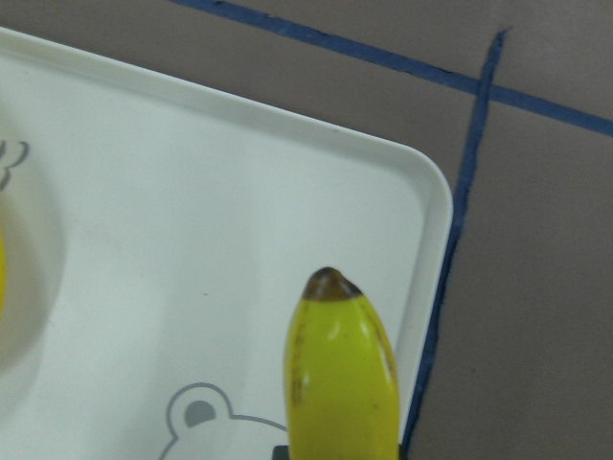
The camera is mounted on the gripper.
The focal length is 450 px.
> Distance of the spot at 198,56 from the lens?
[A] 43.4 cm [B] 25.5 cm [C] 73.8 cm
B
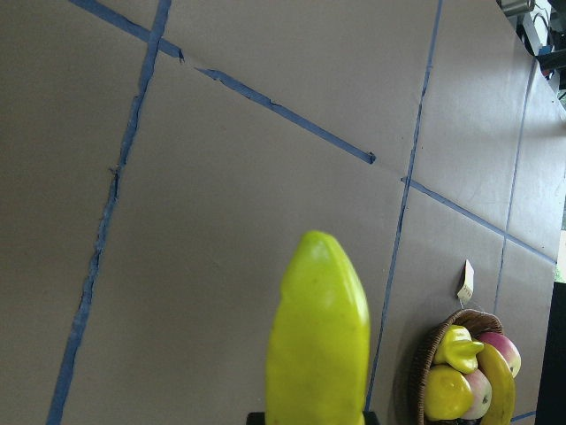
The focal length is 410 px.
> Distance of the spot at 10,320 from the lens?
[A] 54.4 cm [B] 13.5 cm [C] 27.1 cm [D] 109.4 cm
C
